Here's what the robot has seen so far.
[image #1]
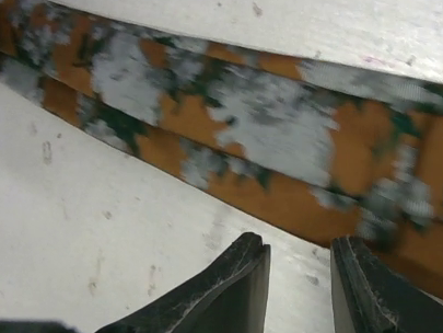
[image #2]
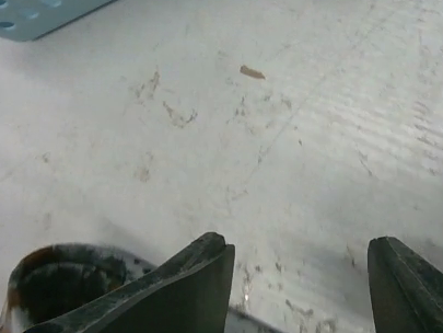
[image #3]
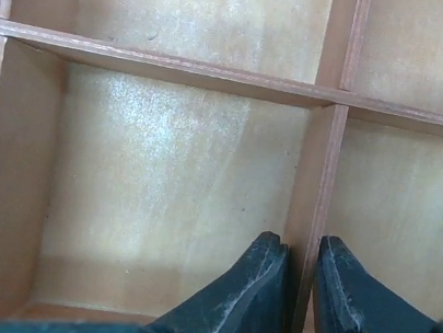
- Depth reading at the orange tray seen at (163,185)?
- About 166 millimetres.
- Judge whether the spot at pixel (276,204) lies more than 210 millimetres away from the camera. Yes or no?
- no
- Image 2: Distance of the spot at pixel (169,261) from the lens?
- Somewhere near 117 millimetres.
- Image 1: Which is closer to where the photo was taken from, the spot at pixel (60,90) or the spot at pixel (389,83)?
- The spot at pixel (389,83) is nearer the lens.
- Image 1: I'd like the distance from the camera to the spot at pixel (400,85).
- Depth: 154 millimetres.
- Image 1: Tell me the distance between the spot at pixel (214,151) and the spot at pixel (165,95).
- Approximately 33 millimetres.
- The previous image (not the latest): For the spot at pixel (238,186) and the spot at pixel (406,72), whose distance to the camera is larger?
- The spot at pixel (238,186) is further away.
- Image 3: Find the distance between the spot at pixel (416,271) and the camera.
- Approximately 164 millimetres.
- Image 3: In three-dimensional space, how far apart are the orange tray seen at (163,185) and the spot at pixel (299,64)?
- Estimated: 61 millimetres.
